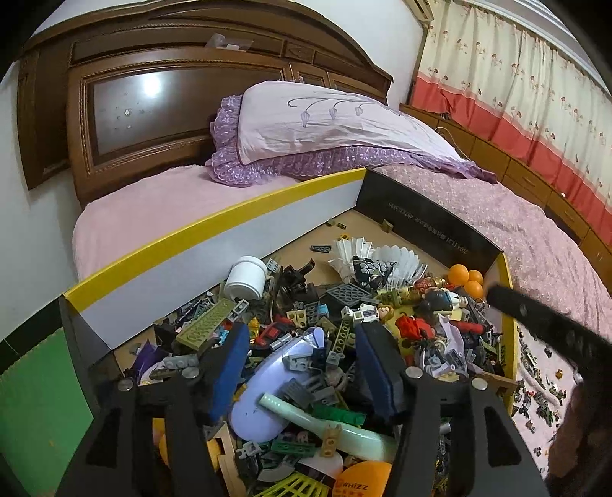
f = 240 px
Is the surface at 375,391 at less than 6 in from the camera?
yes
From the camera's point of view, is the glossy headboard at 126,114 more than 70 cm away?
no
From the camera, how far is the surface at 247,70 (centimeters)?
approx. 53.7 cm
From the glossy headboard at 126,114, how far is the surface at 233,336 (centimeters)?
approx. 58.0 cm
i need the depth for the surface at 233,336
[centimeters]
approx. 10.3 cm
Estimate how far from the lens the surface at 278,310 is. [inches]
approx. 8.8 in
